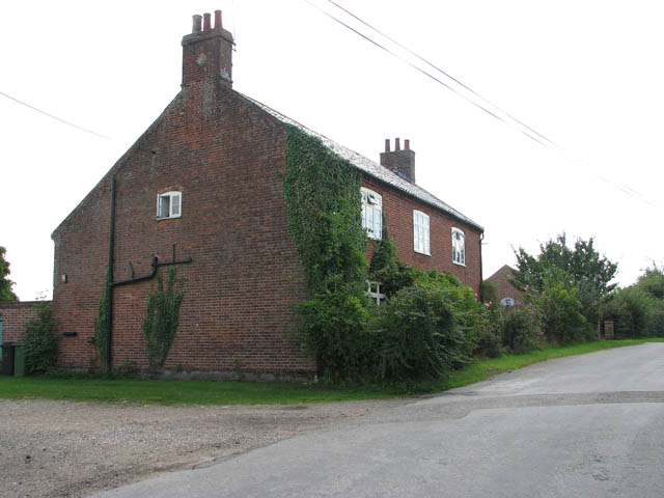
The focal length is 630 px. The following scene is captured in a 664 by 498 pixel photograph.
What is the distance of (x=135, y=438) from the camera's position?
902 centimetres

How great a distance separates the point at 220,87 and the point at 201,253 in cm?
486

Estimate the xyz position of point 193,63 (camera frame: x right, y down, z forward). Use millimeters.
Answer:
(-4166, -5571, 18969)

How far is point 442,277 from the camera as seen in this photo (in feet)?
66.8

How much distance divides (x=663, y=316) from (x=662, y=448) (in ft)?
123

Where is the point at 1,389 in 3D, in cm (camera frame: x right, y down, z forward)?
(-827, 352, 1577)

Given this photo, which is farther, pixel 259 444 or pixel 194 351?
pixel 194 351

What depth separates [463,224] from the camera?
2670 cm

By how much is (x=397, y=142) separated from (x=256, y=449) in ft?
78.1

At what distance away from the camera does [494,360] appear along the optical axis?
19188mm

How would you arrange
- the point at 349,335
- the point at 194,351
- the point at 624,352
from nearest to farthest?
the point at 349,335 < the point at 194,351 < the point at 624,352

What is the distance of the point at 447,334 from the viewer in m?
14.0

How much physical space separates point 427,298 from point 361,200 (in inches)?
172

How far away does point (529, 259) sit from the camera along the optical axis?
43844mm

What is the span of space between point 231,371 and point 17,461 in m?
9.15

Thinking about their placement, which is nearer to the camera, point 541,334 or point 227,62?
point 227,62

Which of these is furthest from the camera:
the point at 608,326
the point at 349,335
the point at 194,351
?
the point at 608,326

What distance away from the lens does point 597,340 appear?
31.3 m

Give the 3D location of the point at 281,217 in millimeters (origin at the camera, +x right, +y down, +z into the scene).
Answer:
(-1327, -834, 16625)

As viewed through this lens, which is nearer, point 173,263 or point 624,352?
point 173,263

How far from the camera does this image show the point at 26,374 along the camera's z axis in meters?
20.0

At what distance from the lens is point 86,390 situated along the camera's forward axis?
15.3m

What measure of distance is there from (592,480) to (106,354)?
16.1 m
